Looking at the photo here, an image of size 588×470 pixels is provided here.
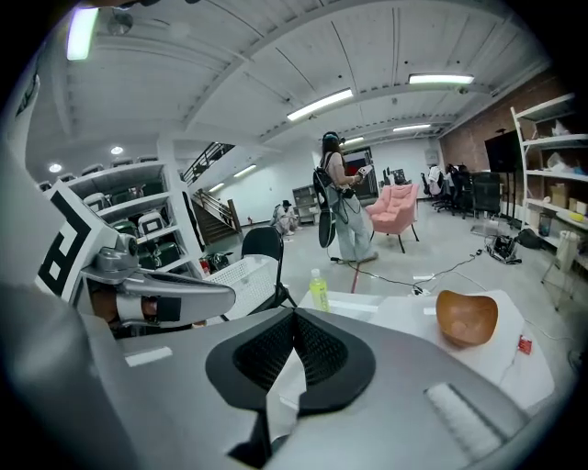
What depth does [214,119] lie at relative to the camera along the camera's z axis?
1964 millimetres

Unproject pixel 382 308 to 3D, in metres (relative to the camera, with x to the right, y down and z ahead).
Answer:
(0.360, 0.282, 0.475)

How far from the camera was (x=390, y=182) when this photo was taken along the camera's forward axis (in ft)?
8.601

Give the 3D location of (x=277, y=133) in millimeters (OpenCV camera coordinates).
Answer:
(-404, -2667, 2983)

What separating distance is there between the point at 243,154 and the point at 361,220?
461.3cm

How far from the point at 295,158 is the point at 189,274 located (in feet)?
14.334

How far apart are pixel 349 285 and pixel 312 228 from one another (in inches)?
111.20

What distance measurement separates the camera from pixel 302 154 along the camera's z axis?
4085 mm

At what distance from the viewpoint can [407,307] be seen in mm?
429

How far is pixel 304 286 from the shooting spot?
4.855 ft

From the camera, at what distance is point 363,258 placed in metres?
1.599

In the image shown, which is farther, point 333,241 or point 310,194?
point 310,194

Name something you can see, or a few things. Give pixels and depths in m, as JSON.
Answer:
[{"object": "bottle", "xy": [318, 290], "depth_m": 0.475}]

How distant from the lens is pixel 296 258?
2265mm

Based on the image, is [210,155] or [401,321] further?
[210,155]

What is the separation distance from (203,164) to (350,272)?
7042 millimetres

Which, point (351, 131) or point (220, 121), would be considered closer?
point (220, 121)

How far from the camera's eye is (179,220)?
167.3 cm
